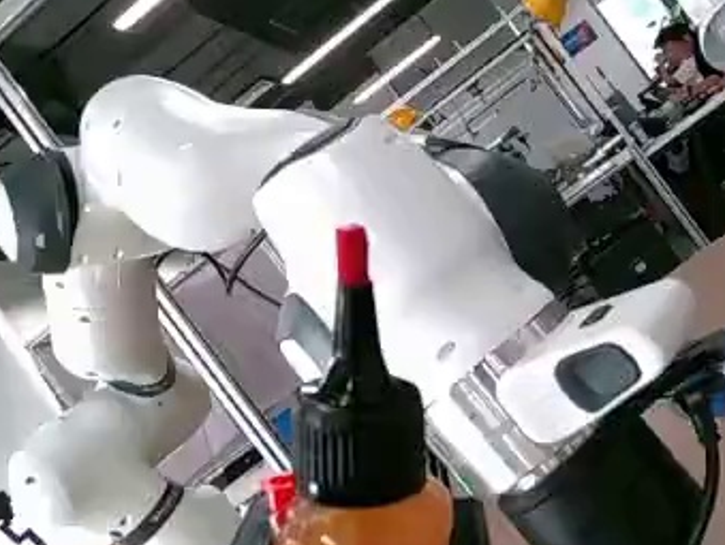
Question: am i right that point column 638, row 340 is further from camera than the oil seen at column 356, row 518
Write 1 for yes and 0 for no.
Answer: 1

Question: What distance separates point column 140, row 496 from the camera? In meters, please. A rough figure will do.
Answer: 0.88 meters.

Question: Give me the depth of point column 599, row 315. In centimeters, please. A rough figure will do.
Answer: 35 centimeters.

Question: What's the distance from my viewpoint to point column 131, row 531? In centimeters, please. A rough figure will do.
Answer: 89 centimeters.

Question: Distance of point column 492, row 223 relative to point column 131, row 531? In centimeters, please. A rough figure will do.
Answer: 64 centimeters.

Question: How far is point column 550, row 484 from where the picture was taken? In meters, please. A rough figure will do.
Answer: 0.34 meters.

